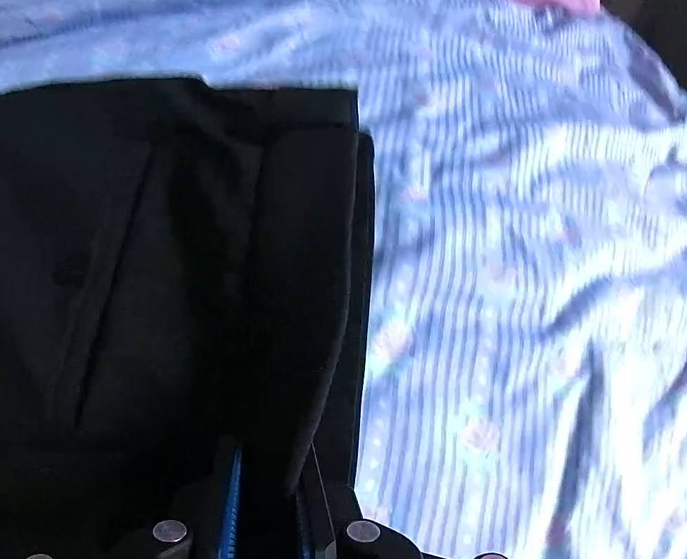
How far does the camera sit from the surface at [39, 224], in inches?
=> ~7 in
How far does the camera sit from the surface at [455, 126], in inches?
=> ~11 in
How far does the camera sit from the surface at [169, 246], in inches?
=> ~7 in
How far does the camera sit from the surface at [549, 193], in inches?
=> ~10 in
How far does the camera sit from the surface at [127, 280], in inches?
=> ~6 in
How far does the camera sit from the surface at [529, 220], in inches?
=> ~10 in
